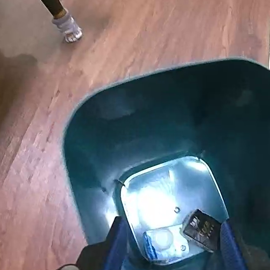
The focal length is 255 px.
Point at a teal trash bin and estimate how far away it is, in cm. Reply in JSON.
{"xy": [258, 117], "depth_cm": 29.5}
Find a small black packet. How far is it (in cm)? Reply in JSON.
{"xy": [202, 230], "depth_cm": 43.5}
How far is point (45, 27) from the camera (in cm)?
56.0
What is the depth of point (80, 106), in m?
0.20
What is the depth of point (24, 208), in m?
0.44
